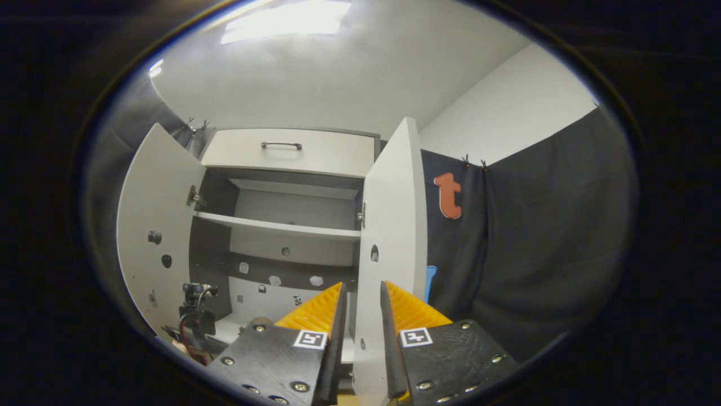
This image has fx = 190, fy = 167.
d(the drawer at x=288, y=149, point x=302, y=261) (cm) = 44.3
d(point x=260, y=98, point x=385, y=242) (cm) = 240.8
d(point x=309, y=206, point x=320, y=266) (cm) = 26.0
d(point x=253, y=85, point x=430, y=119) (cm) = 237.9
point x=430, y=119 minus the drawer at x=288, y=149 depth (cm) = 174.8
nearest to cam (point x=260, y=98|point x=309, y=206) = point x=309, y=206
point x=302, y=261 range from camera (cm) = 61.9
